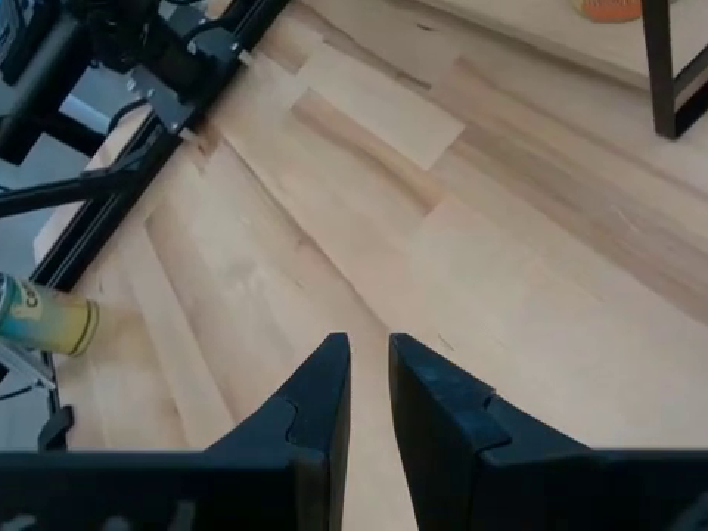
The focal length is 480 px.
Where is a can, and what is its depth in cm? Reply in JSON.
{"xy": [31, 316], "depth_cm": 47.9}
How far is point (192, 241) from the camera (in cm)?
47.5
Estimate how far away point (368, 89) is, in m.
0.400
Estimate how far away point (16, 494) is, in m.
0.036
